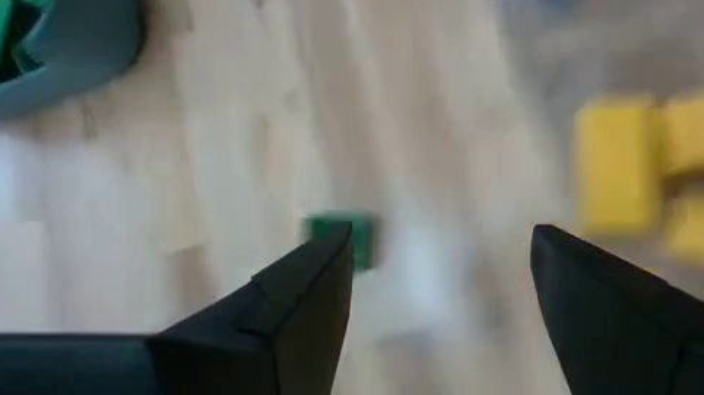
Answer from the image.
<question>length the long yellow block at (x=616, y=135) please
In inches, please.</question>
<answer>3 inches</answer>
